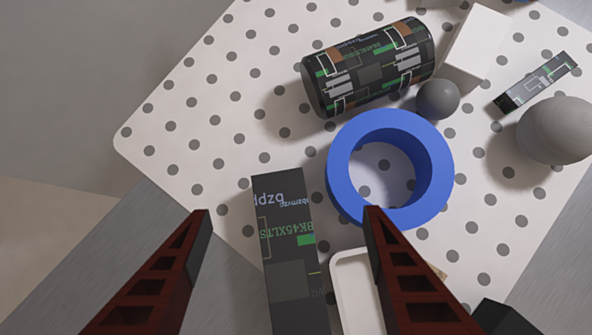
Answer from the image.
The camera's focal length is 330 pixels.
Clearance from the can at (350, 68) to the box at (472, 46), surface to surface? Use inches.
Roughly 0.6 inches.
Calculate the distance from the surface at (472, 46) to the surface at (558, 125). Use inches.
Roughly 4.4 inches.
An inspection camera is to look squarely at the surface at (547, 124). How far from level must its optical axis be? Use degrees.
Roughly 40°.
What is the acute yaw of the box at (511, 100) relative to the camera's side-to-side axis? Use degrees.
Roughly 35°.
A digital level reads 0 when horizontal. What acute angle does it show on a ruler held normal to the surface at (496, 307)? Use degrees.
Roughly 0°.
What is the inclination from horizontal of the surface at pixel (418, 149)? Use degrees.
Roughly 90°.
